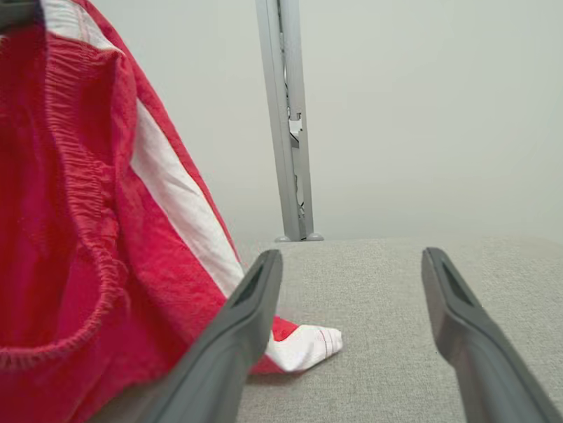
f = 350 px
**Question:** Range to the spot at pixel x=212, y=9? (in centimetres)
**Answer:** 60.0cm.

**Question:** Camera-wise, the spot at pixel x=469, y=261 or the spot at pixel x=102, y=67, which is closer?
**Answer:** The spot at pixel x=102, y=67.

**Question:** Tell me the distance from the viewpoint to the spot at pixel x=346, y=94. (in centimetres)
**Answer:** 62.9cm.

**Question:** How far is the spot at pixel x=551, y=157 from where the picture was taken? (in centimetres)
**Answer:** 61.1cm.

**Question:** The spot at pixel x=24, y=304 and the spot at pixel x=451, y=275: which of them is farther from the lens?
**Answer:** The spot at pixel x=24, y=304.

